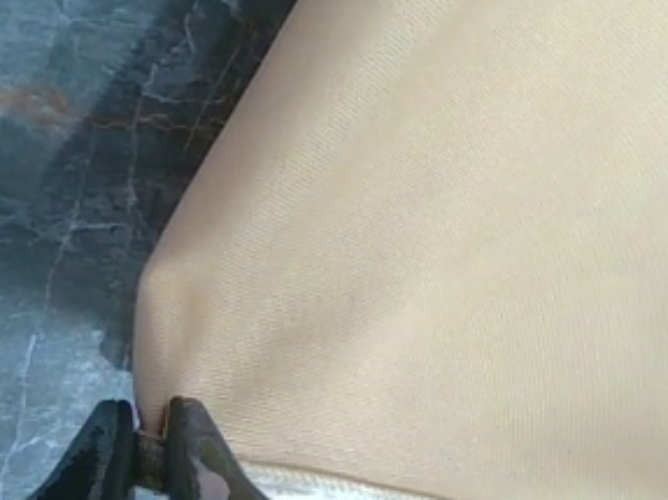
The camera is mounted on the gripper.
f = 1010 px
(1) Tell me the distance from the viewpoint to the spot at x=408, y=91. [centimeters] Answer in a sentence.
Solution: The spot at x=408, y=91 sits 17.8 centimeters from the camera.
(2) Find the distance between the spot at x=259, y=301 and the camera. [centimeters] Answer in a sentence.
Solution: In this image, the depth of the spot at x=259, y=301 is roughly 17.3 centimeters.
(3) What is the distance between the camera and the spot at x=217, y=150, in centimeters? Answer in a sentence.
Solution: The camera sees the spot at x=217, y=150 at a depth of 16.6 centimeters.
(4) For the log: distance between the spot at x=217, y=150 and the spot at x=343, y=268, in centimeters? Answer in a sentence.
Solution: In the real scene, the spot at x=217, y=150 and the spot at x=343, y=268 are separated by 3.5 centimeters, point to point.
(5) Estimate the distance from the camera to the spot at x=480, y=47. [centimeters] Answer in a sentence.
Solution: Along the camera's viewing axis, the spot at x=480, y=47 is 18.5 centimeters out.
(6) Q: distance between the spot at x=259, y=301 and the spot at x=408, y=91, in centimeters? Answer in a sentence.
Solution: From the spot at x=259, y=301 to the spot at x=408, y=91 it is 4.4 centimeters.
